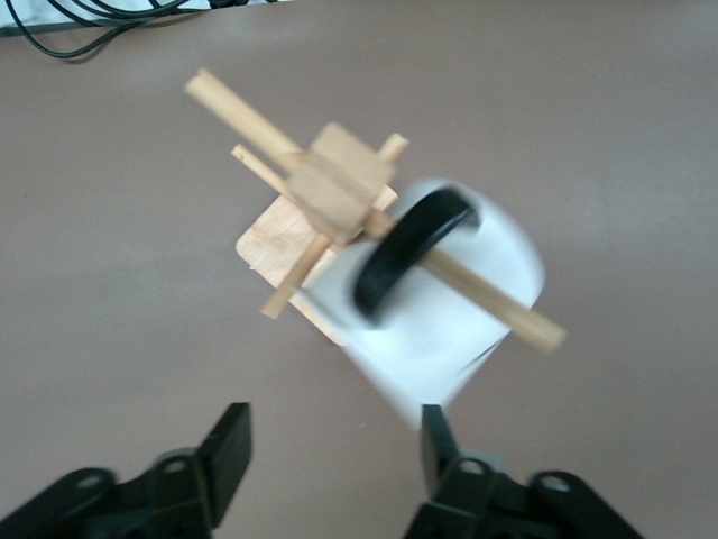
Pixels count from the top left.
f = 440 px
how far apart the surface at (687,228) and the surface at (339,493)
0.493 metres

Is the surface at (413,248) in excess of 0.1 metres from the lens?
Yes

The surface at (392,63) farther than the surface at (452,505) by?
0.383 metres

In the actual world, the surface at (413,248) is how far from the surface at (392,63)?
0.396 metres

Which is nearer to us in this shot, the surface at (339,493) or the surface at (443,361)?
The surface at (443,361)

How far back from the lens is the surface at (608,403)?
0.488 metres

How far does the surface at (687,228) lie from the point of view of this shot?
0.492 metres

